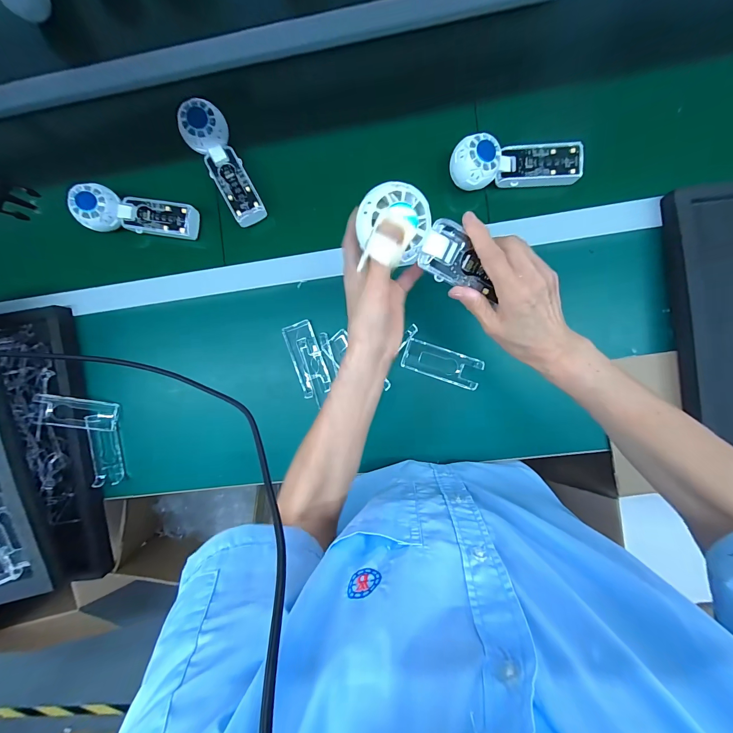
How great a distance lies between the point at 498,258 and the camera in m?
0.261

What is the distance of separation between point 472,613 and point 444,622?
1.9 centimetres

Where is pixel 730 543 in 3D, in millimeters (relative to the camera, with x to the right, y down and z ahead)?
(252, 122, 216)

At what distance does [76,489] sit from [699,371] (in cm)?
89.5

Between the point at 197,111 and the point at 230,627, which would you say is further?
the point at 197,111

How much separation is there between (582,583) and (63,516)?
0.698m

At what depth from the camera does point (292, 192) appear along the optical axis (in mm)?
732

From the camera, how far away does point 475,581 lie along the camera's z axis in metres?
0.202

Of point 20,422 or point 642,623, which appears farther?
point 20,422

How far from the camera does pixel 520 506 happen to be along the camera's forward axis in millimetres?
288

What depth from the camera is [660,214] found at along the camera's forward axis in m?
0.432

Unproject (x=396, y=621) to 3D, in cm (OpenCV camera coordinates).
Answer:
(1.7, 14.0, 17.2)

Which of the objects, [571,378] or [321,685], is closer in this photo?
[321,685]

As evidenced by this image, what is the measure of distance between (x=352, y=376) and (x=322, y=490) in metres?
0.117

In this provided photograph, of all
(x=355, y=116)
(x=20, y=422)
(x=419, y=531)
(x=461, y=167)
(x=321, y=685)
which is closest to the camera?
(x=321, y=685)

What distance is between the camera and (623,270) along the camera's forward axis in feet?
1.471

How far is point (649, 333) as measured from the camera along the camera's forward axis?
0.433 metres

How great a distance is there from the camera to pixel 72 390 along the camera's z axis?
0.488 metres

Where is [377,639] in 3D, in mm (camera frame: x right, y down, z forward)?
(5, 141, 161)

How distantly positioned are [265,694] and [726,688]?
8.07 inches

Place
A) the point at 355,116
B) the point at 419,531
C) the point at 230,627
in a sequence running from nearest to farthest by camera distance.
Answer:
the point at 230,627
the point at 419,531
the point at 355,116

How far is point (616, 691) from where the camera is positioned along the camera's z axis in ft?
0.474

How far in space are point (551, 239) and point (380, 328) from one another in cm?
45.4
